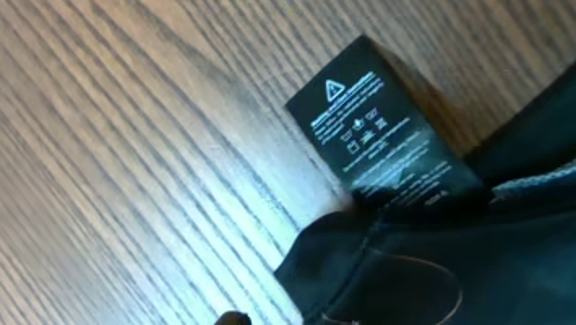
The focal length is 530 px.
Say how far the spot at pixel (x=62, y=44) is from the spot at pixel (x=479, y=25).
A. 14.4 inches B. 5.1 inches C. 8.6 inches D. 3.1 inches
B
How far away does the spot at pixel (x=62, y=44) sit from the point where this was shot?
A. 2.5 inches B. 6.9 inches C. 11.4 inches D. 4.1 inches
B
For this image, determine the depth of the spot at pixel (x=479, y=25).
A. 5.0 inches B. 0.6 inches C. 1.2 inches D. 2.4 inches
A
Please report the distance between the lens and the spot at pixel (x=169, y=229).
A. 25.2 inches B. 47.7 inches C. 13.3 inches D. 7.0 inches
D
